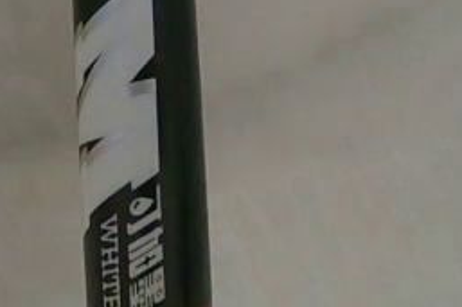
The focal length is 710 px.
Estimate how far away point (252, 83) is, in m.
0.131
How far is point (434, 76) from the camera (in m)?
0.134
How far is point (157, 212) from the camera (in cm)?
7.9
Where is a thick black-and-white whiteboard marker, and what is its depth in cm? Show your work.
Position in the image: (135, 17)
Edge pixels: (79, 153), (201, 146)
Size in the image = sqrt((201 - 79)**2 + (153 - 146)**2) = 122 px
Actual size ~ 1.4 cm
Distance from the camera = focal length * actual size / size in the image = 710 * 1.4 / 122 = 8.1 cm
